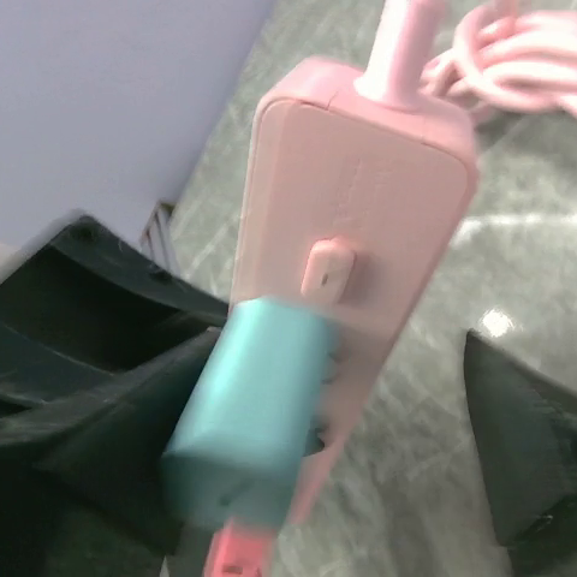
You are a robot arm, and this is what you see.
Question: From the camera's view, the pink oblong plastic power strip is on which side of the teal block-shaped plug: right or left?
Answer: Right

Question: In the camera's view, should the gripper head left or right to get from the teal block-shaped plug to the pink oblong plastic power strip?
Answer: Right

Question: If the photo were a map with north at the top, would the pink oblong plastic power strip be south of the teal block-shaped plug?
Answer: No

